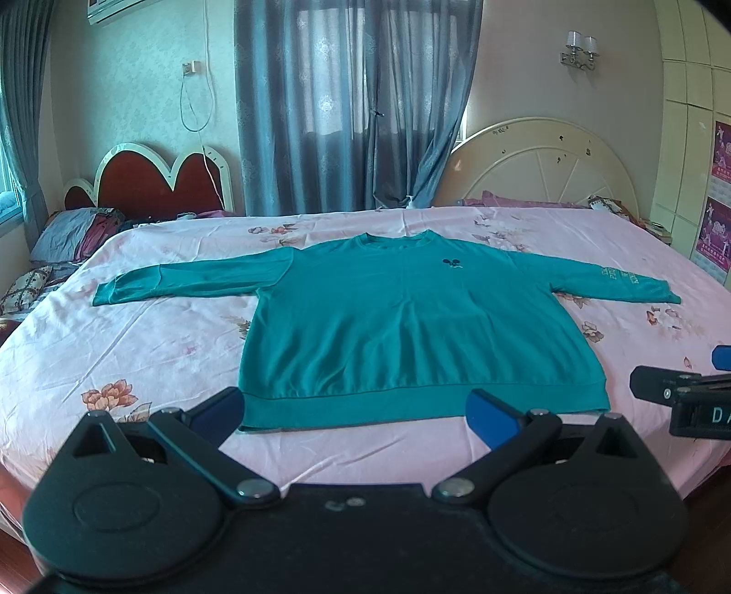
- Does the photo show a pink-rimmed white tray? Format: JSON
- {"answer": false}
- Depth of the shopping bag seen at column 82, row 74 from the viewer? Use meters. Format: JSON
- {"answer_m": null}
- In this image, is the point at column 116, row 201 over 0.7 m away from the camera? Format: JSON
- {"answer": true}
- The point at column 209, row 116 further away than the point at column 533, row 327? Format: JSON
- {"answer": true}
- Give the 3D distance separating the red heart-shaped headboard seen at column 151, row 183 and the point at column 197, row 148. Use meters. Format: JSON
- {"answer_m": 0.39}
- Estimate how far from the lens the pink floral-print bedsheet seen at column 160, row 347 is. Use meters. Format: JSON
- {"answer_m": 0.45}
